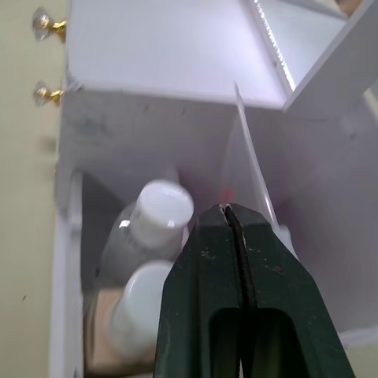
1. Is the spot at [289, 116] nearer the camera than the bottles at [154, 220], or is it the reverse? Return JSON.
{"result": "bottles at [154, 220]"}
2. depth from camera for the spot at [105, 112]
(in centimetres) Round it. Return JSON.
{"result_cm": 14}
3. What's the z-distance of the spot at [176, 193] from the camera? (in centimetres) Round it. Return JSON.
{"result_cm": 13}
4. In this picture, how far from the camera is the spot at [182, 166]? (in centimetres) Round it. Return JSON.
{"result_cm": 19}
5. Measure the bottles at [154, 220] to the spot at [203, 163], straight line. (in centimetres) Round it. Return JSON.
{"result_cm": 8}
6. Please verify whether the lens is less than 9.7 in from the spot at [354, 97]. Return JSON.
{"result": true}
